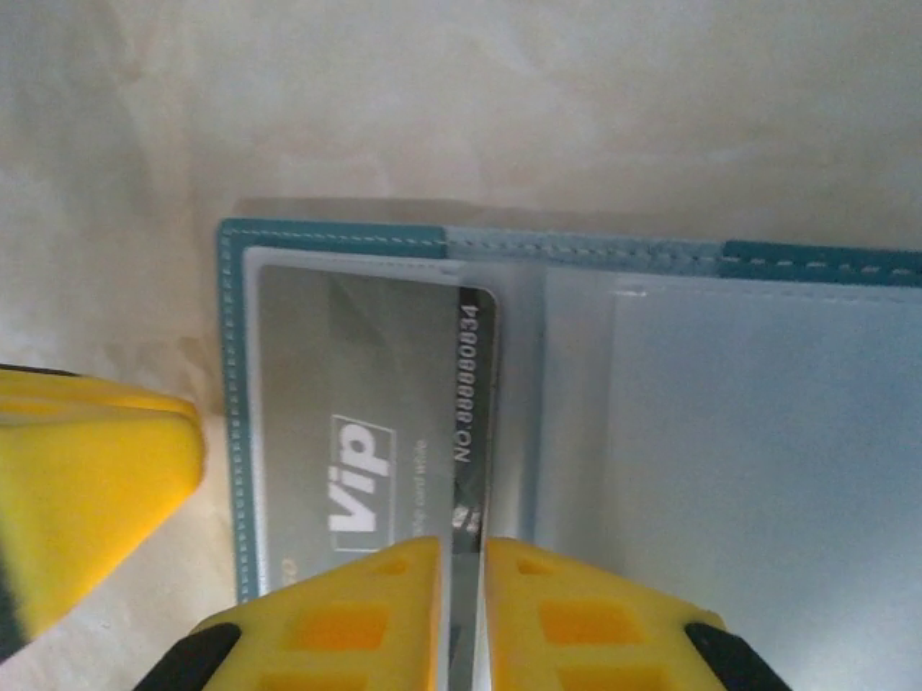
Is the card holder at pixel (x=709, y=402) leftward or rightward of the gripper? right
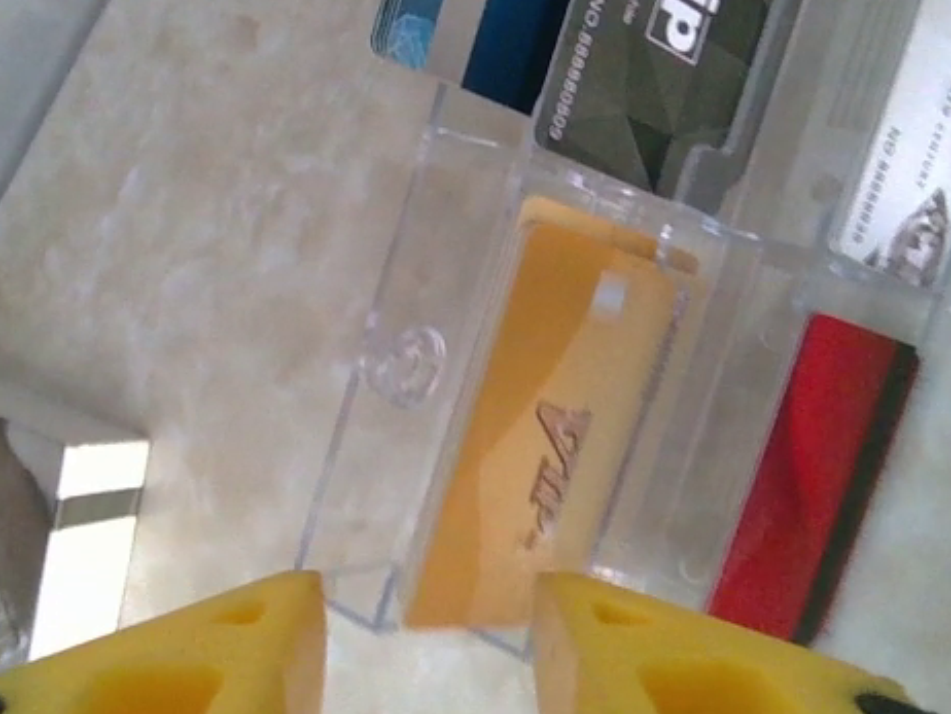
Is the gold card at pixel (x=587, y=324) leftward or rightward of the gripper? right
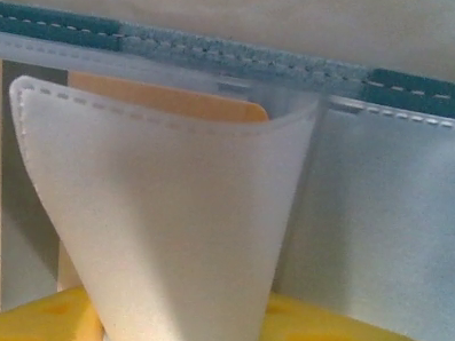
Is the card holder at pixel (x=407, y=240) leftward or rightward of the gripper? right
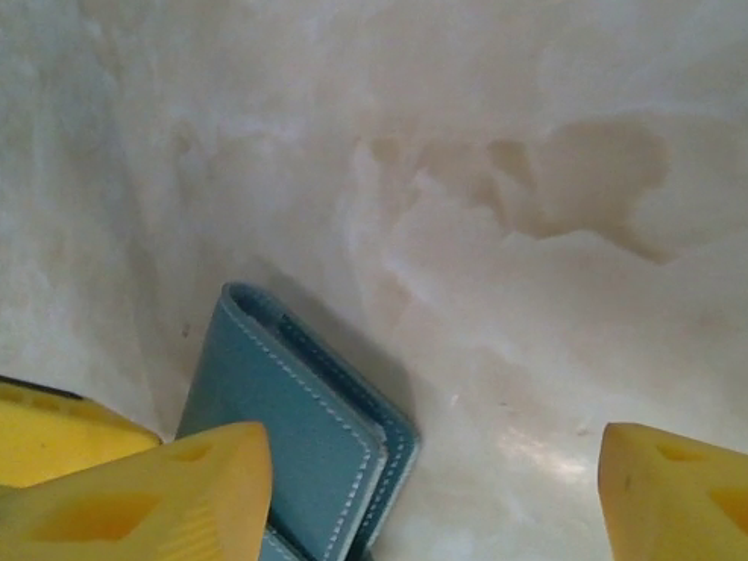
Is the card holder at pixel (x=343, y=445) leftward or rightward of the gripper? left
